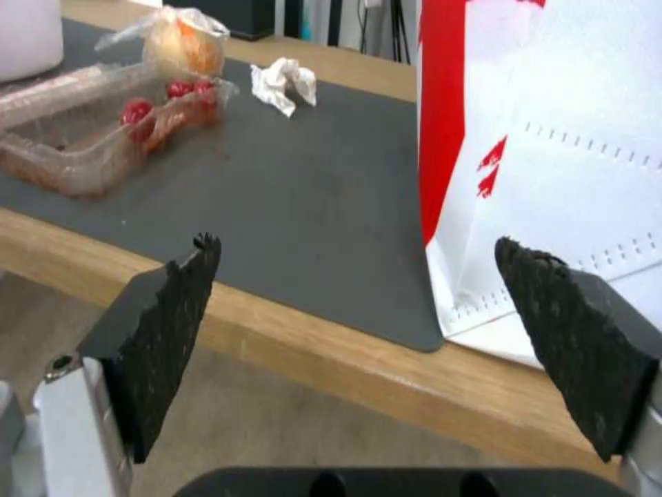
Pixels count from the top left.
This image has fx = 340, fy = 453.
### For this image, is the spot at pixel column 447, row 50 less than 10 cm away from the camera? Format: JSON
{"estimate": false}

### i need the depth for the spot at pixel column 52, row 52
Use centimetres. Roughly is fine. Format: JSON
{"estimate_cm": 39}

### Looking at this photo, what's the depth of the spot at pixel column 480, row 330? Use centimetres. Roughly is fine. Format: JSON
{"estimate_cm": 19}

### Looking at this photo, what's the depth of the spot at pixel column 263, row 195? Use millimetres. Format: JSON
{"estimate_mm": 285}

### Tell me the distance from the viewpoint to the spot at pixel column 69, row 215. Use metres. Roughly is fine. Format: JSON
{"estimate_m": 0.23}

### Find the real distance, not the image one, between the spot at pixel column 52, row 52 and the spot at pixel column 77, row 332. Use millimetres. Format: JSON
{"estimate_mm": 965}

